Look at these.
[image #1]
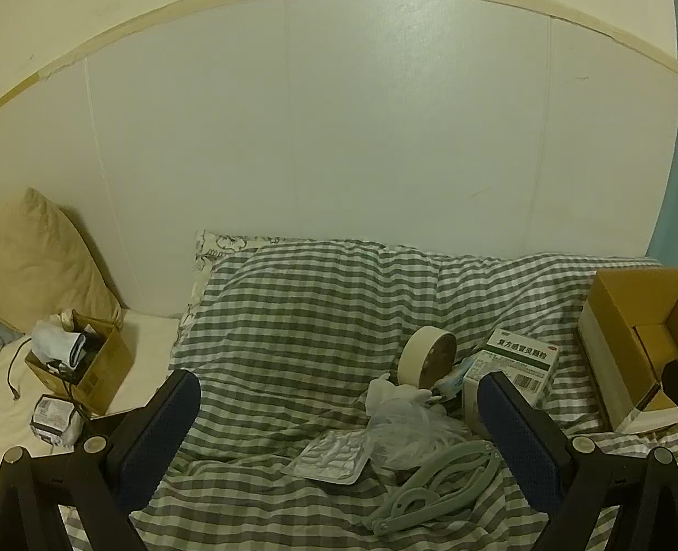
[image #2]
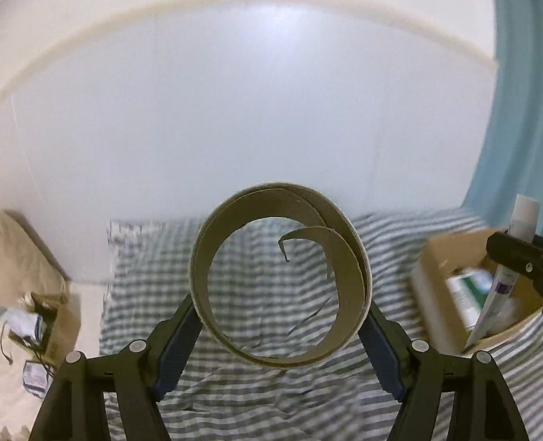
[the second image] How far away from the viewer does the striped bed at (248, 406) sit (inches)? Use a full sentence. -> The distance between the lens and the striped bed at (248, 406) is 9.5in.
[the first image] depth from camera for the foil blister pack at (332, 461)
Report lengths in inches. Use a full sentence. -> The foil blister pack at (332, 461) sits 10.1in from the camera.
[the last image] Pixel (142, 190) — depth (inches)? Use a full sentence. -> Along the camera's viewing axis, pixel (142, 190) is 16.8in out.
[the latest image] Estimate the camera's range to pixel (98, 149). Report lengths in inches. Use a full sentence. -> Relative to the camera, pixel (98, 149) sits at a depth of 14.3in.
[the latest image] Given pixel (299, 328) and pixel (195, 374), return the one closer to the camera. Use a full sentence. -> Comparing pixel (299, 328) with pixel (195, 374), the nearer to the camera is pixel (195, 374).
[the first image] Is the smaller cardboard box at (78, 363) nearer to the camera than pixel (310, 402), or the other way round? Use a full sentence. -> Checking pixel (310, 402) against the smaller cardboard box at (78, 363), the one with less depth is pixel (310, 402).
